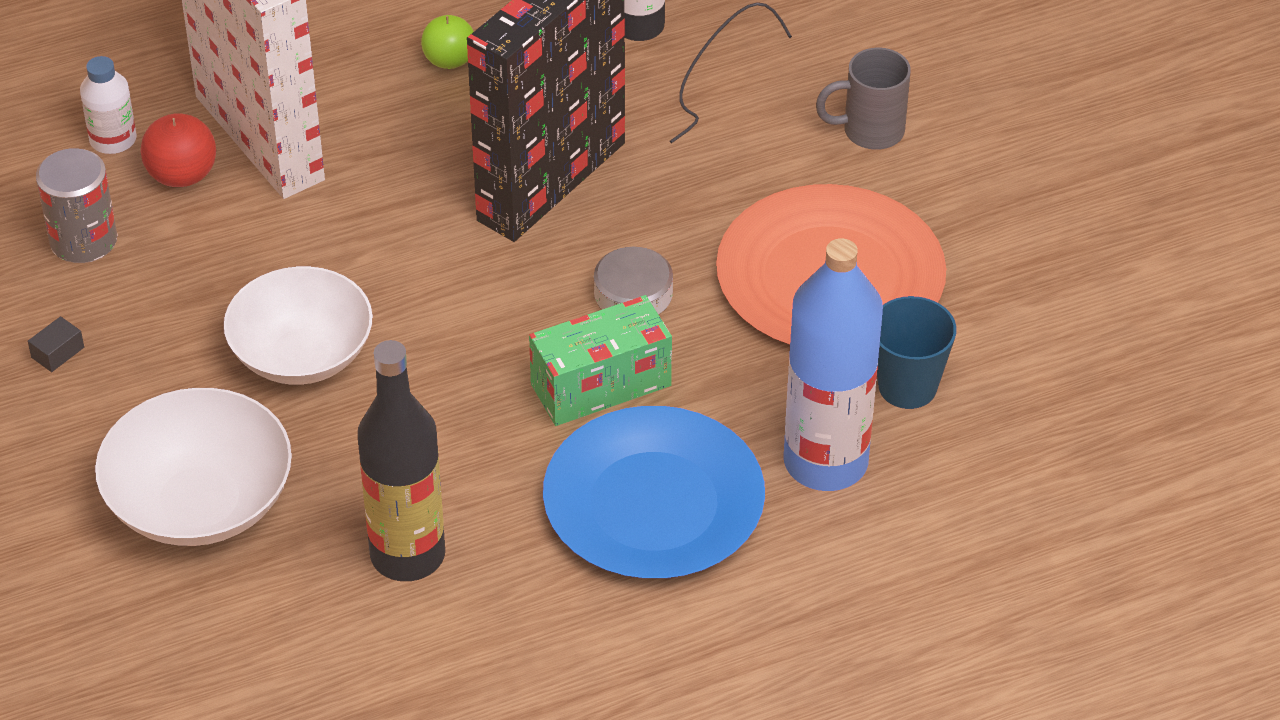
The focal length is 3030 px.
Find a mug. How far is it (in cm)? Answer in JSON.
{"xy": [872, 98], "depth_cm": 336.4}
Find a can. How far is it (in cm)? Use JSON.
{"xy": [633, 278], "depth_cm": 324.1}
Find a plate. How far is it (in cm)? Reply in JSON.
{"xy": [654, 491], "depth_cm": 308.7}
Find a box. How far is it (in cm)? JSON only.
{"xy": [600, 360], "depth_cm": 310.4}
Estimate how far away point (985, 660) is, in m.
2.95
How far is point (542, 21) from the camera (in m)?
3.16
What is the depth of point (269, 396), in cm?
317.5
